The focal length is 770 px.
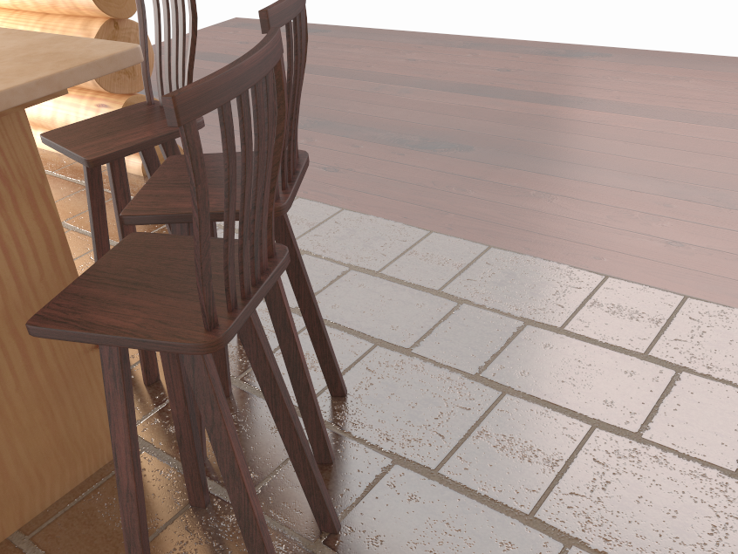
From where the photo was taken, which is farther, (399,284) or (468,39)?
(468,39)

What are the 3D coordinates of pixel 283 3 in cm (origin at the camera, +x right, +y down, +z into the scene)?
(-19, -59, 166)

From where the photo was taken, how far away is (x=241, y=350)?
284 cm

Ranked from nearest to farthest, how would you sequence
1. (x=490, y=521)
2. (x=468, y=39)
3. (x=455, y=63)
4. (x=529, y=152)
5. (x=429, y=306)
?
1. (x=490, y=521)
2. (x=429, y=306)
3. (x=529, y=152)
4. (x=455, y=63)
5. (x=468, y=39)

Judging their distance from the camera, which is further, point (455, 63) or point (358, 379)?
point (455, 63)

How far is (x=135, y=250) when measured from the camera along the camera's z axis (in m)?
1.73

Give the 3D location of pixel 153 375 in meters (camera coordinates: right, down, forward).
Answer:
(-0.76, 0.35, 2.71)

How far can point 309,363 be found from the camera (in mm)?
2737

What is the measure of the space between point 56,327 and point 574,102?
3.97 meters

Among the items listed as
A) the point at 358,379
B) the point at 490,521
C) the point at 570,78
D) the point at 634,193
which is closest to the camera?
the point at 490,521

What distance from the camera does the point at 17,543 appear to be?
7.07ft

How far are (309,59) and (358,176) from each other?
2507mm

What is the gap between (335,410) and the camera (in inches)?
98.7

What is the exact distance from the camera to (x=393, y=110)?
4.98 metres

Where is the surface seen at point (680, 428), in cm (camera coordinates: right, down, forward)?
(91, 44, 230)

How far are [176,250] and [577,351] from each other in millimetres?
1509

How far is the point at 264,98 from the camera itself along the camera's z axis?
1.39m

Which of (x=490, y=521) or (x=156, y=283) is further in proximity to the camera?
(x=490, y=521)

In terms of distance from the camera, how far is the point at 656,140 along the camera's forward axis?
4.15 m

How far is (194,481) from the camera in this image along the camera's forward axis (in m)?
2.13

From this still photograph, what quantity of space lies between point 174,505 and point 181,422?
366mm

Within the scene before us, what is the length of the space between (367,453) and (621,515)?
73cm

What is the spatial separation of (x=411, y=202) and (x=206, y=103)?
8.63ft
